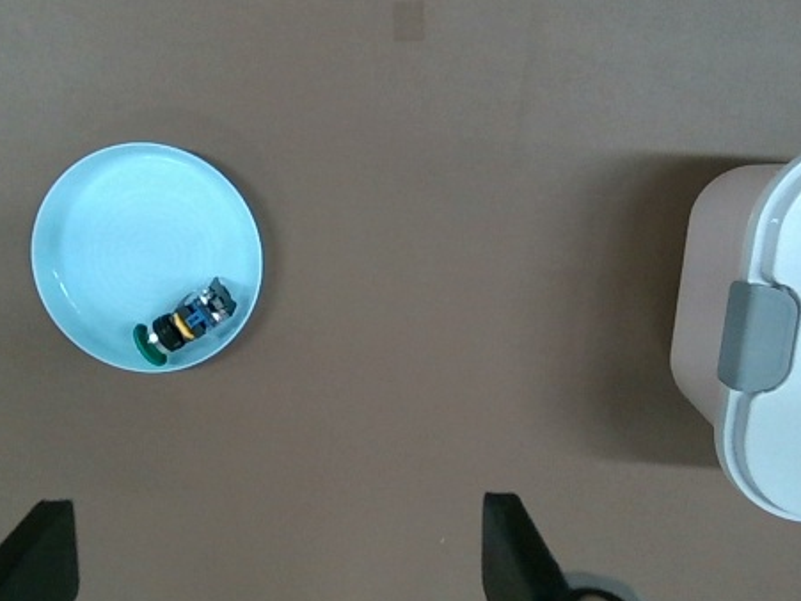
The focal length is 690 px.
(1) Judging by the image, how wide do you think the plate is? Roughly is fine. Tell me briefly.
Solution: Roughly 186 millimetres.
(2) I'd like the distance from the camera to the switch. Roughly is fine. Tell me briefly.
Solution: Depth: 527 millimetres.
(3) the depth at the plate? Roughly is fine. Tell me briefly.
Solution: About 556 millimetres.
